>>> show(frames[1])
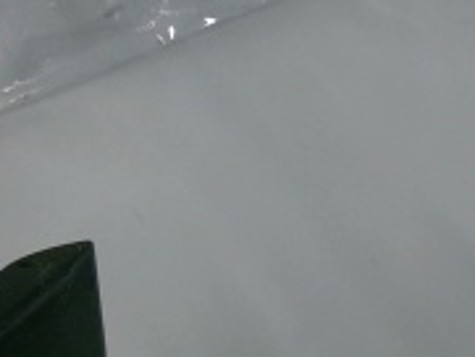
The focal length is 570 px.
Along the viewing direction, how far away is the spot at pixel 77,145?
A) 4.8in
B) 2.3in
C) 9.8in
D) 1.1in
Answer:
C
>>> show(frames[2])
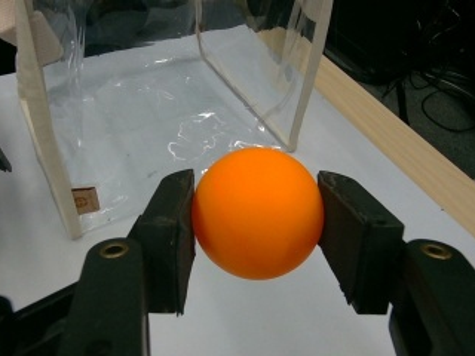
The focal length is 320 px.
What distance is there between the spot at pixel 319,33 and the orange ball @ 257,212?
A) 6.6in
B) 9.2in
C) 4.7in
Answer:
B
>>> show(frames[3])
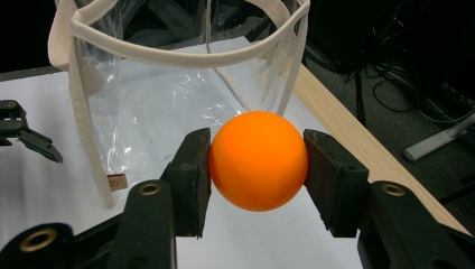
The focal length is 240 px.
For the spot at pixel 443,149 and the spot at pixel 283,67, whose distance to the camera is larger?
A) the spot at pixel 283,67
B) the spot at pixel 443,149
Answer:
B
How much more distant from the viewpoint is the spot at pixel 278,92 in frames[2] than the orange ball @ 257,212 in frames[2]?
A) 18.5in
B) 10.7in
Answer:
B
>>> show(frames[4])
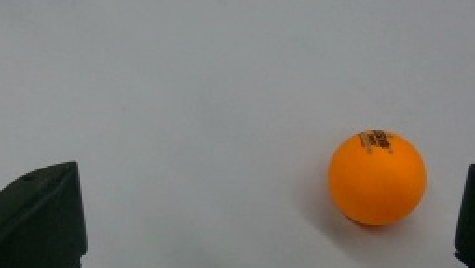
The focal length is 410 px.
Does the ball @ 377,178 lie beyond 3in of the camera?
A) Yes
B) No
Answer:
A
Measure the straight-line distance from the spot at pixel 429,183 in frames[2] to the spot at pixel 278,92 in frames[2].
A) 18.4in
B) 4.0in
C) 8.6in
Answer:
C
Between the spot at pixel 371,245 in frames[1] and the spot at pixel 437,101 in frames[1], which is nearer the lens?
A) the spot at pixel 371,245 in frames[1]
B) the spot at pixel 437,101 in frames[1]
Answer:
A
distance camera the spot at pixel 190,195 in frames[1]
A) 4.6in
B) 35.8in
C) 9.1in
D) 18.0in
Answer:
C
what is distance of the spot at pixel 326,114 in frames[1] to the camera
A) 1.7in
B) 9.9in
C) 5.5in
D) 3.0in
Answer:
B
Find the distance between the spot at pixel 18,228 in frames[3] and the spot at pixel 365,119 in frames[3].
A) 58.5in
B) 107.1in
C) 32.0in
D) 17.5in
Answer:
A
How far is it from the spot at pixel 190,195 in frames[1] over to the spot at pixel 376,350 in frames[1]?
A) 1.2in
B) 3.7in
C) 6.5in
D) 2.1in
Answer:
B
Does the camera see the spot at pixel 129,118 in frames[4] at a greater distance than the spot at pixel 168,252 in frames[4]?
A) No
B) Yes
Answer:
B
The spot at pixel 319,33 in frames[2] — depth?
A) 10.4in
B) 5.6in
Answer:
A
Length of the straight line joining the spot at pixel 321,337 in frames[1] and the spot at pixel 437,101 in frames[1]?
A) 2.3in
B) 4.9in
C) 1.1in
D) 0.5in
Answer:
B
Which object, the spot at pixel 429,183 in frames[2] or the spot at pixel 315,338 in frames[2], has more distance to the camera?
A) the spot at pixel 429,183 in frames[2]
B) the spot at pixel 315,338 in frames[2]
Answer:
A
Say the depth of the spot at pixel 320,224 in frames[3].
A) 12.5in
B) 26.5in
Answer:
A
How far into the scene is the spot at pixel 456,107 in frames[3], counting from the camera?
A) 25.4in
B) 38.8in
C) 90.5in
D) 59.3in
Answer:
D
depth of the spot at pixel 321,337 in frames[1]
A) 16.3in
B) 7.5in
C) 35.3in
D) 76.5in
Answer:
B
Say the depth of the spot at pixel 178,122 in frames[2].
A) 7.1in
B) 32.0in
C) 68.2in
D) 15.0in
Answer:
D
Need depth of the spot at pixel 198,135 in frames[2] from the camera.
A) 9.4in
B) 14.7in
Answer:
B
